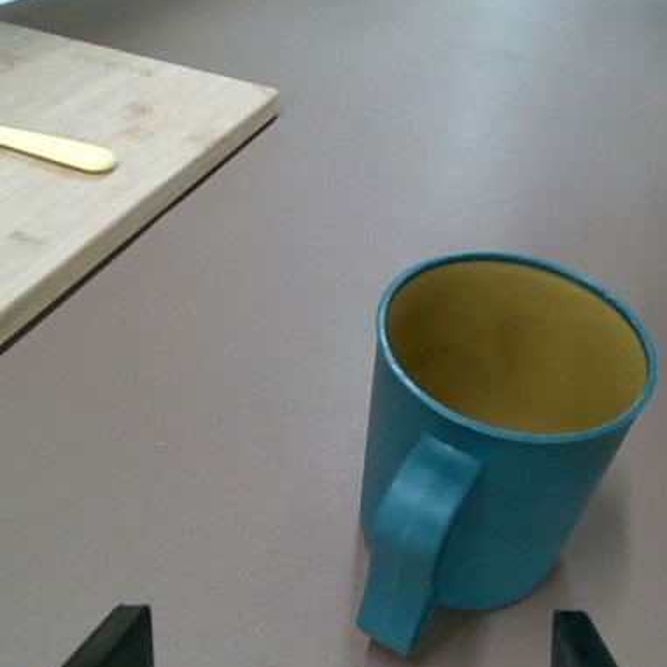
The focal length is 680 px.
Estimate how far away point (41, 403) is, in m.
0.274
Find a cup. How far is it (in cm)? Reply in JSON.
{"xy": [515, 375], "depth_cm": 24.5}
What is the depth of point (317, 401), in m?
0.293
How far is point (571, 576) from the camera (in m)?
0.246
